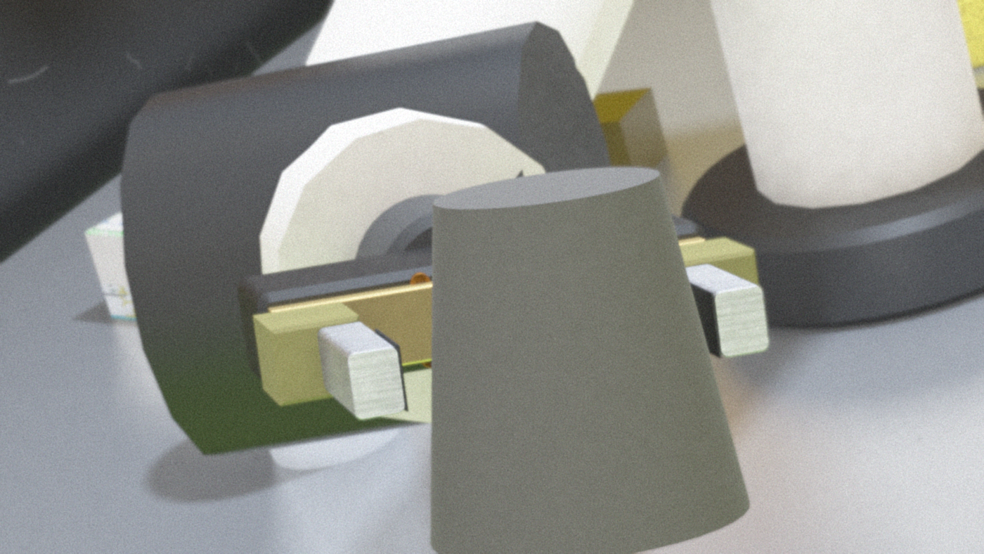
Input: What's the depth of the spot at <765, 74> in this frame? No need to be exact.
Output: About 128 centimeters.
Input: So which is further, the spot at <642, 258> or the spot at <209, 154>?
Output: The spot at <209, 154>.
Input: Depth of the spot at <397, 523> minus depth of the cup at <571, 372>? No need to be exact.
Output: About 41 centimeters.
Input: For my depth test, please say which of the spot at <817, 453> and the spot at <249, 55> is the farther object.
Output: The spot at <249, 55>.
